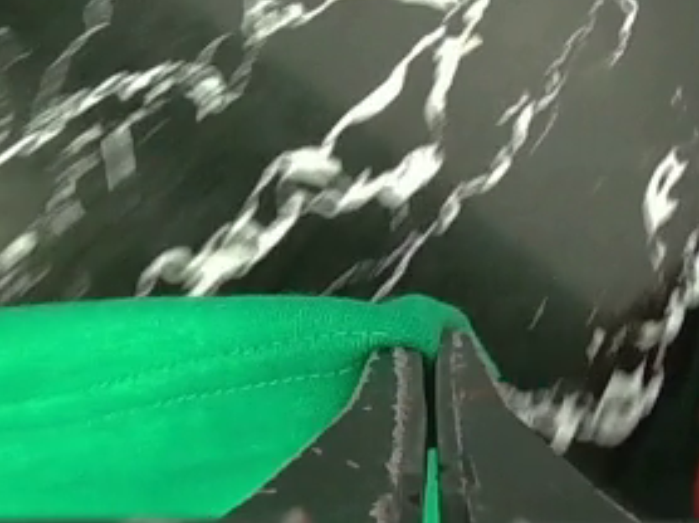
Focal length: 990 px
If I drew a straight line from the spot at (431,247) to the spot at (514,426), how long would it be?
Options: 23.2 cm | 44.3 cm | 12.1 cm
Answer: 23.2 cm
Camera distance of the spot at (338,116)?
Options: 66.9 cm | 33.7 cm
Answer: 33.7 cm
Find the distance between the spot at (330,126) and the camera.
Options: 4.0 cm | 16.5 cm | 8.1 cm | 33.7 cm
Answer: 33.7 cm
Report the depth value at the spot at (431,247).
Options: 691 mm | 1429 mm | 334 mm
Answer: 334 mm
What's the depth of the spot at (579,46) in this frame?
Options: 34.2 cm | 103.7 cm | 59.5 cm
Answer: 34.2 cm
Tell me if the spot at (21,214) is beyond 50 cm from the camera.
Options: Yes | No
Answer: No
